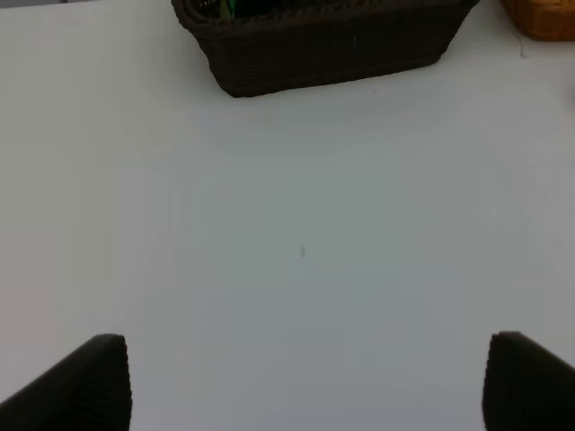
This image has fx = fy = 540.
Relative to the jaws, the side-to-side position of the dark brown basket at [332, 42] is 37 mm right.
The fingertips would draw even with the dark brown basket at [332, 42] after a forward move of 433 mm.
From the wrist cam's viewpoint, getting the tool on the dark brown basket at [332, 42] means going up.
